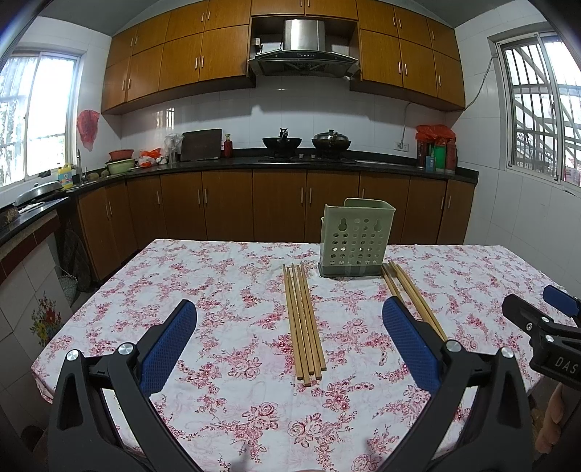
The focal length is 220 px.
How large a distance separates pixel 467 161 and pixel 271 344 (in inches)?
91.86

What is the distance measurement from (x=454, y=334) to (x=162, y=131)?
2636mm

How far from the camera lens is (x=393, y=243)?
1.712 metres

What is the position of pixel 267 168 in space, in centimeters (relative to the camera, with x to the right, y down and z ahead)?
(-15.5, -47.0, 151.6)

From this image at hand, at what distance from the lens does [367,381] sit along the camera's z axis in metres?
0.214

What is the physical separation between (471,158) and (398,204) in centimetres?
100.4

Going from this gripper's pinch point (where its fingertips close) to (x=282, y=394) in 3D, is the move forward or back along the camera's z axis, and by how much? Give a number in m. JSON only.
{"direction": "forward", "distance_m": 0.071}

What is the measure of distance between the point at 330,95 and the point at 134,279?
6.986 feet

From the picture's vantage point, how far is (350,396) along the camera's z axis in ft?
0.643

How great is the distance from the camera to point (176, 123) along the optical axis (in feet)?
6.210

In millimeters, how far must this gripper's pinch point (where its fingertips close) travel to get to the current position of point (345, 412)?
170

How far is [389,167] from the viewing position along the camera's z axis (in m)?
1.574

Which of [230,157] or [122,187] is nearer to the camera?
[122,187]

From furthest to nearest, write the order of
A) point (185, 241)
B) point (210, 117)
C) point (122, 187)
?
1. point (210, 117)
2. point (122, 187)
3. point (185, 241)

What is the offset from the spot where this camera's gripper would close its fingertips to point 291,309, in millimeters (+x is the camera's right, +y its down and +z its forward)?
(4, 82, 213)

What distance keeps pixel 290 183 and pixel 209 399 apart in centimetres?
147.6

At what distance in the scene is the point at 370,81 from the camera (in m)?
1.441

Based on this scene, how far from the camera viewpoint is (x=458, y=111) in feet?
4.982

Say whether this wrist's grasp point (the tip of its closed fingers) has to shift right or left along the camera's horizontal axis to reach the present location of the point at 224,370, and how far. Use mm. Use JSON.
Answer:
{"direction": "left", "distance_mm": 79}

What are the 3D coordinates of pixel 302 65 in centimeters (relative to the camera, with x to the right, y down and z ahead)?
(10.6, -141.7, 146.9)

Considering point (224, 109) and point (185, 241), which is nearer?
point (185, 241)

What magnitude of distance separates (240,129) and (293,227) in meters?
1.110

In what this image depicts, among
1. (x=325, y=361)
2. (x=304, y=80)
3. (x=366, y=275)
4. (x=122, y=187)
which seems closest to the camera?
(x=325, y=361)

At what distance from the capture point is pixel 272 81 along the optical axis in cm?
175.5

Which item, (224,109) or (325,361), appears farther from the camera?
(224,109)

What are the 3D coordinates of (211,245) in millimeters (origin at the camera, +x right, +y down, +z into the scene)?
(-202, 26, 554)

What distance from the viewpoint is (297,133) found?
1944 millimetres
